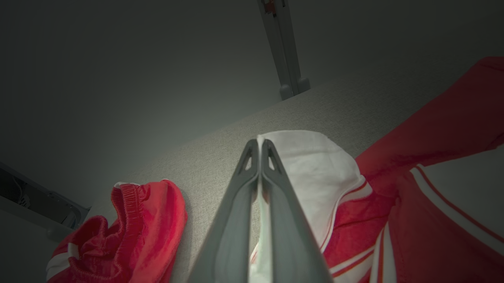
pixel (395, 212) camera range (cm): 15.4
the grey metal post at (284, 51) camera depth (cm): 59.8
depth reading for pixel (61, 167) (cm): 66.1
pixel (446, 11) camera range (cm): 63.3
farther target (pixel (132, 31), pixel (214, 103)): pixel (214, 103)
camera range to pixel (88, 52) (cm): 47.8
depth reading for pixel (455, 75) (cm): 27.2
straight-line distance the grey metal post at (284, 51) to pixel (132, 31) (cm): 42.0
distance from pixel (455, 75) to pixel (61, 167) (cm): 107.9
